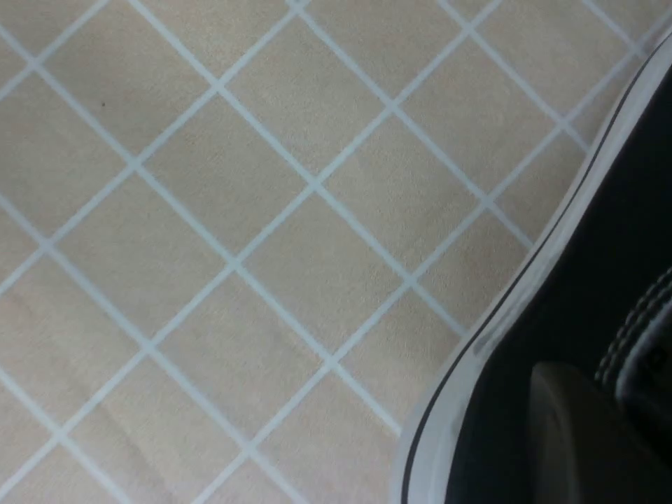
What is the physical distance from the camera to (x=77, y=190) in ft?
0.722

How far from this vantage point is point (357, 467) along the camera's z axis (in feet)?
0.719

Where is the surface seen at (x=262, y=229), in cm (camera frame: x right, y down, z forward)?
(-2.6, -0.8, 22.5)

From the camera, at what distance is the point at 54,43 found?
0.751ft

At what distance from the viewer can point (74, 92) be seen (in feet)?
0.746

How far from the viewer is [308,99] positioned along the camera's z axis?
0.774ft

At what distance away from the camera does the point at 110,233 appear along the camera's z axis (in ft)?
0.719

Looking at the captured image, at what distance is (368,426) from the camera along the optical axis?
22.1cm

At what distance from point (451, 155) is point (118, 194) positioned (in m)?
0.120

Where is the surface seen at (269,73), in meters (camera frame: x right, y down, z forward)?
(-0.025, -0.066, 0.235)

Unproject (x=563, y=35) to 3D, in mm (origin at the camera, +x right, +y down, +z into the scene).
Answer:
(85, -82, 244)

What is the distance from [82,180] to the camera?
221mm

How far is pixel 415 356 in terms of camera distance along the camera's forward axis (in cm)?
22.5

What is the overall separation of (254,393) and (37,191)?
0.339 feet

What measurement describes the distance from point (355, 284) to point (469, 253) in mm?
43

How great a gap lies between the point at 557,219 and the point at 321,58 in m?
0.104

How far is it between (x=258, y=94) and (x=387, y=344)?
0.336 ft
